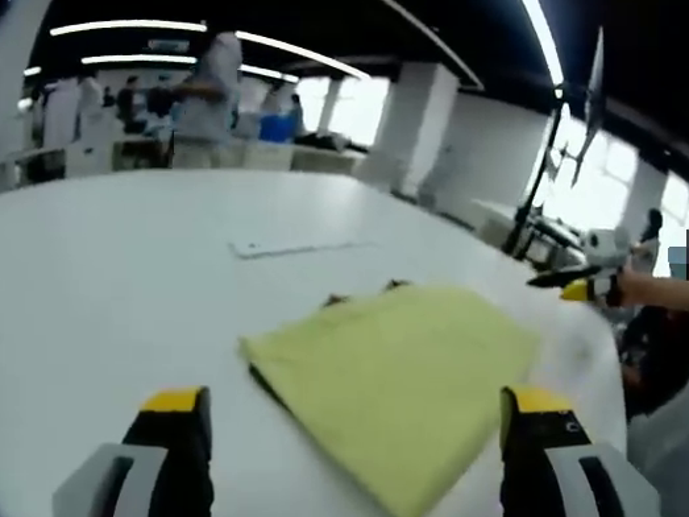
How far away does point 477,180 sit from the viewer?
407.3 cm

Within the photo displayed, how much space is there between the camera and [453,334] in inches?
12.14

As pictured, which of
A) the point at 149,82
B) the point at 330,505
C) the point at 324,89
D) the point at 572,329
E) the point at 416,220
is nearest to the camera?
the point at 330,505

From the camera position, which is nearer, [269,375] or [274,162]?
[269,375]

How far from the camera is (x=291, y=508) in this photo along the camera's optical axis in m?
0.111

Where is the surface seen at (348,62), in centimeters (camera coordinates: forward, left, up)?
(448.2, -4.2, 381.6)

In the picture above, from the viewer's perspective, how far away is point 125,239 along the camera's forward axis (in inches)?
12.53

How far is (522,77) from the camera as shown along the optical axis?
110.64 inches

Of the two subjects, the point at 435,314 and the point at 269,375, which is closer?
the point at 269,375

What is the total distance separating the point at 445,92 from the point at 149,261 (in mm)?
4683

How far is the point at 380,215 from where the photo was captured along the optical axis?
0.731 meters

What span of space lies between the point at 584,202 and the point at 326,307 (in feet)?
14.343

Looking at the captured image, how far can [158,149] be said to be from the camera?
1573 mm

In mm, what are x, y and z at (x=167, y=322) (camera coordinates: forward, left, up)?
(218, 165, -57)

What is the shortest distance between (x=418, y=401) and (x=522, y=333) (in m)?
0.248

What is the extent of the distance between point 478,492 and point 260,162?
216.8 cm

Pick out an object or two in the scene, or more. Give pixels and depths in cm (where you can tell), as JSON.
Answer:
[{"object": "thin white strip", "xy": [298, 247], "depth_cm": 43.2}, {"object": "template", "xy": [391, 284], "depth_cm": 38.5}, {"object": "white table", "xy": [79, 306]}, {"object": "folded yellow garment", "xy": [395, 385], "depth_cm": 22.0}]

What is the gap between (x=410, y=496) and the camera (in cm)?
12.7
